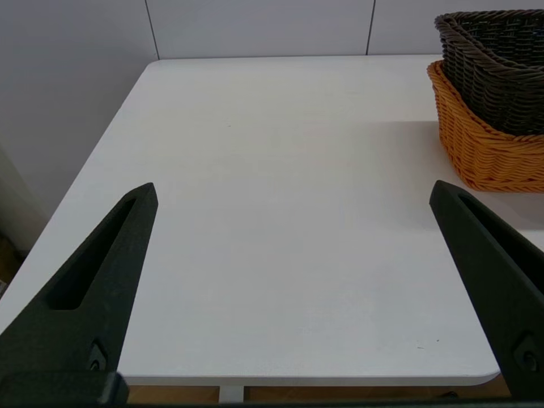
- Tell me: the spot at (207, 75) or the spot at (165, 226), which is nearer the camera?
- the spot at (165, 226)
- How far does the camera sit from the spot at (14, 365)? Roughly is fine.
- 6 cm
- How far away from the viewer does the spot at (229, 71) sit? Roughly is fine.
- 65 cm
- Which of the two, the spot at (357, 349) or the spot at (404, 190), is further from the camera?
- the spot at (404, 190)
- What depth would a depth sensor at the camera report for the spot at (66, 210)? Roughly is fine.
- 39 cm
